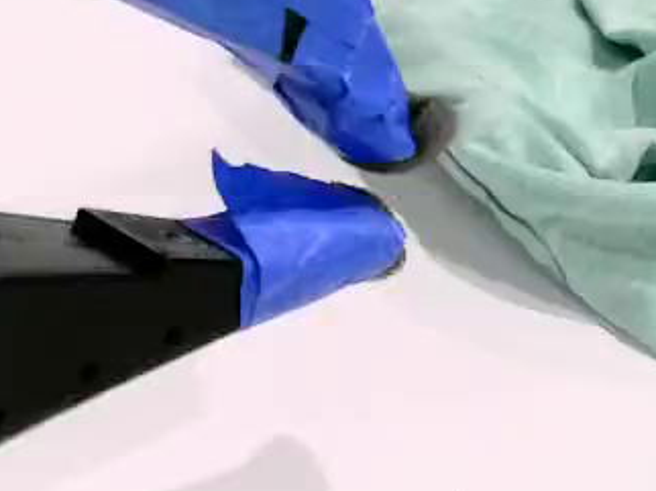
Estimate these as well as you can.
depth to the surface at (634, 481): 15.1 cm
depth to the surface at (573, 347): 17.4 cm
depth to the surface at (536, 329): 17.9 cm
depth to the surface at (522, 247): 19.6 cm
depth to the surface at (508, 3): 25.3 cm
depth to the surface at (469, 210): 20.7 cm
